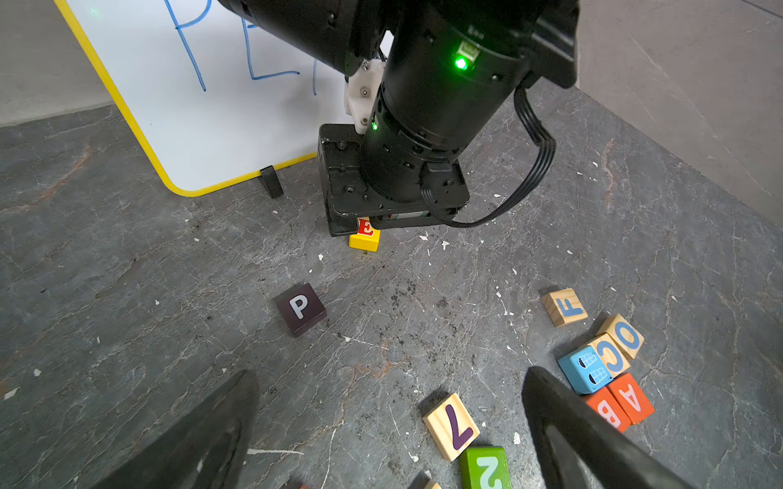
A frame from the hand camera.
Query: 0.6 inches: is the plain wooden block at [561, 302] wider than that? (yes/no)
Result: Yes.
